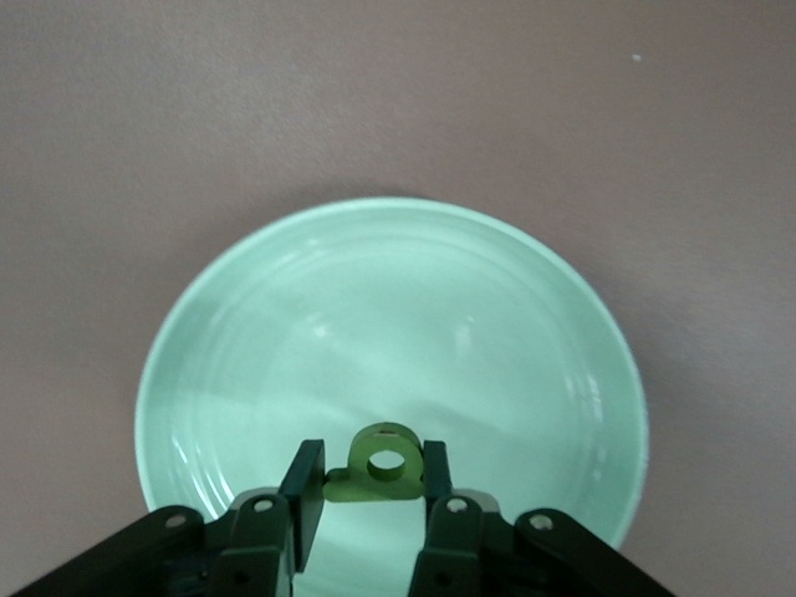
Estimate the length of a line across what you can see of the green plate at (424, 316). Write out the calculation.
Real size ≈ 18.3 cm
Opposite edges: (152, 347), (638, 380)
Size in pixels = √((638 − 152)² + (380 − 347)²) = 487 px
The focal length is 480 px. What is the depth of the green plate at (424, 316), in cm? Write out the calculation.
Depth = focal length × real size ÷ size in pixels = 480 × 18.3 ÷ 487 = 18.0 cm
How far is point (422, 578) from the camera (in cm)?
8.5
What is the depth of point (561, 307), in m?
0.19
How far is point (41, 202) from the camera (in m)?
0.19
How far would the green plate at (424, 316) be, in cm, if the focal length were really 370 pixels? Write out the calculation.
Depth = focal length × real size ÷ size in pixels = 370 × 18.3 ÷ 487 = 13.9 cm
